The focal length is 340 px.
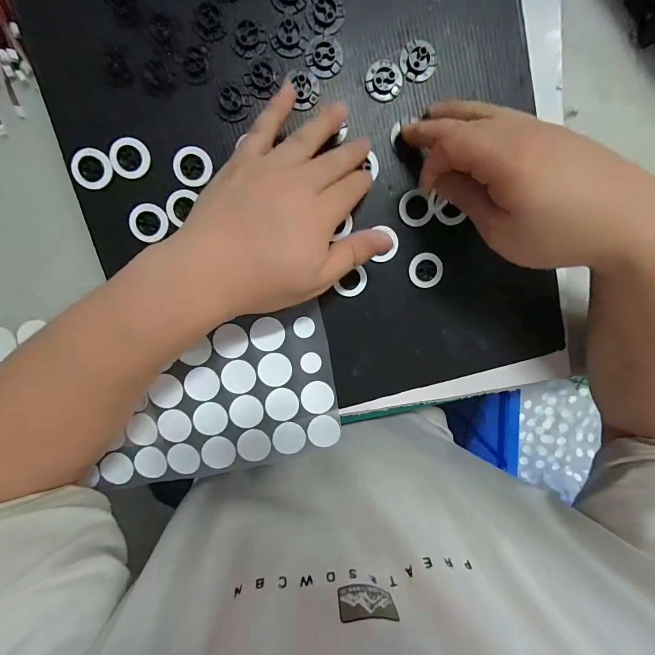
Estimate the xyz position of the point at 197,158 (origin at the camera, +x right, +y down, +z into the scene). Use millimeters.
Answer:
(-98, -128, 259)

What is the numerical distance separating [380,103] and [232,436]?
29.4 cm

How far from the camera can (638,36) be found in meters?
0.276

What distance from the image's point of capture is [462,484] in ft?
0.972

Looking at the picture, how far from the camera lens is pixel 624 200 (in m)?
0.181

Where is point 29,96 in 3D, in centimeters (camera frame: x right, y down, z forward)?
(-22.2, -17.2, 25.4)

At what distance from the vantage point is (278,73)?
9.95 inches

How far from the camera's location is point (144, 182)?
259mm

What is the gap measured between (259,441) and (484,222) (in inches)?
9.49

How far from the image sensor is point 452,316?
0.298 metres

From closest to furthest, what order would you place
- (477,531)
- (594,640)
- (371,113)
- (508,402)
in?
(594,640)
(477,531)
(371,113)
(508,402)

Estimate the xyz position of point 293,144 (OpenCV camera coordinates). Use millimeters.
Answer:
(-22, -120, 225)

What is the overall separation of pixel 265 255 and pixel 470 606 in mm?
232

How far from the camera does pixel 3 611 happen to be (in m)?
0.172

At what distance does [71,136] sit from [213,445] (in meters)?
0.261

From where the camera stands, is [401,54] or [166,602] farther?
[401,54]

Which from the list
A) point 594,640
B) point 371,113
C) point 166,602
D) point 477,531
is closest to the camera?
point 594,640

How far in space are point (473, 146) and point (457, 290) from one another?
0.409 feet

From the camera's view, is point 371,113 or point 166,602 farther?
point 371,113

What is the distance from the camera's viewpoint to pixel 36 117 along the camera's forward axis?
25.5cm

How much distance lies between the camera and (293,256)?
0.676 ft

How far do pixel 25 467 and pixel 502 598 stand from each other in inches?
11.80

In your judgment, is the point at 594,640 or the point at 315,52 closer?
the point at 594,640
